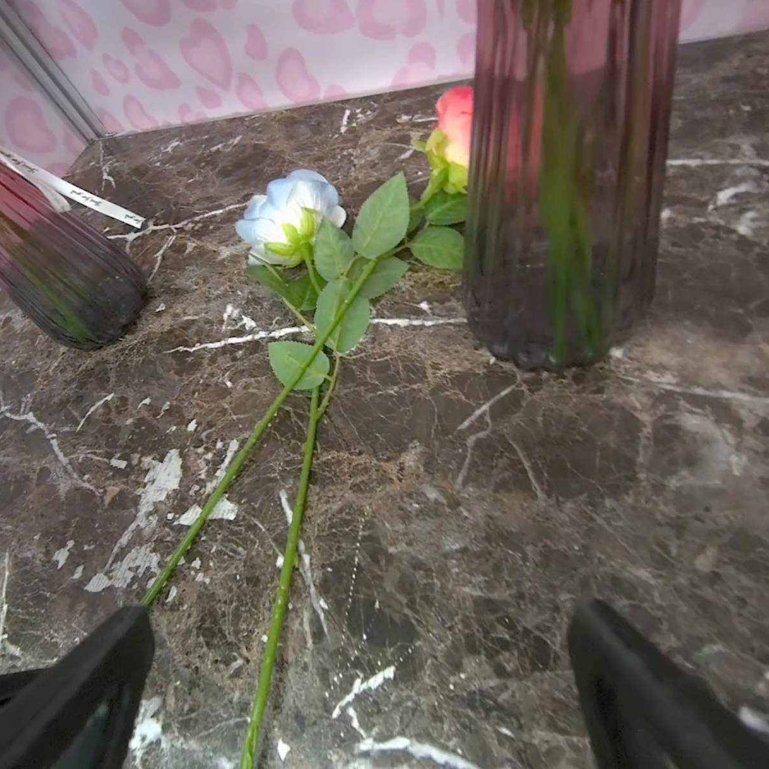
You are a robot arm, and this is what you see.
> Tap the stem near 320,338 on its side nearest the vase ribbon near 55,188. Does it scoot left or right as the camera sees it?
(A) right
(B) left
(A)
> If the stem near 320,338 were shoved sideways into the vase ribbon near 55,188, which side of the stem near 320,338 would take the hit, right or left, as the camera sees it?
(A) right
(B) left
(B)
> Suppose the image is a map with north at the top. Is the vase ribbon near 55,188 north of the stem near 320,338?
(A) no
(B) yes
(B)
